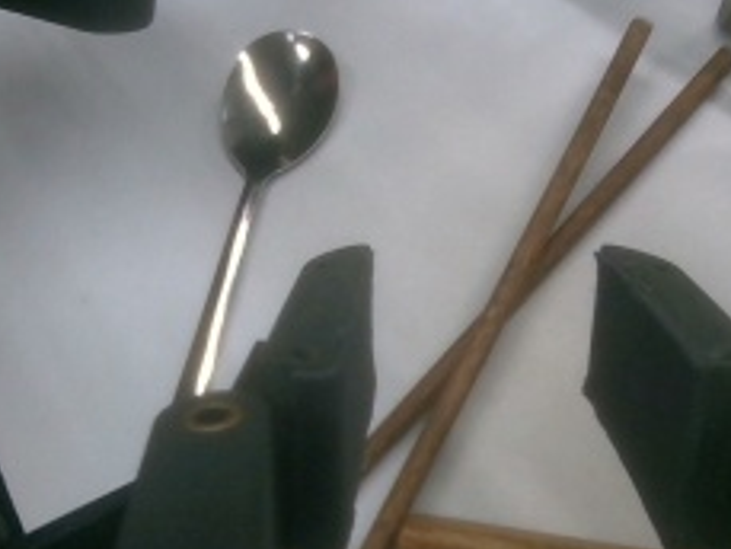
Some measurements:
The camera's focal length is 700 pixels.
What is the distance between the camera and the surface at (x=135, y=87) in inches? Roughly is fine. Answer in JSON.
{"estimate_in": 9}
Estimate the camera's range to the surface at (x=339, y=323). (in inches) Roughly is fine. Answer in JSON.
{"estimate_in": 3}
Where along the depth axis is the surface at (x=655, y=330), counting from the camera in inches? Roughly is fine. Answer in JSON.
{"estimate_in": 3}
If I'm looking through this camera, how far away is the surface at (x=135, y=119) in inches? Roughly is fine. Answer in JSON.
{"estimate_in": 9}
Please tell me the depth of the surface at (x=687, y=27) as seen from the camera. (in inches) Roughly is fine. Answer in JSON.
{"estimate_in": 9}
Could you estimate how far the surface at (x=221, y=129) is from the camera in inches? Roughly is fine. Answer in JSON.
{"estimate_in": 9}
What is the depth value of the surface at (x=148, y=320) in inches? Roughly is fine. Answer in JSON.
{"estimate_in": 8}
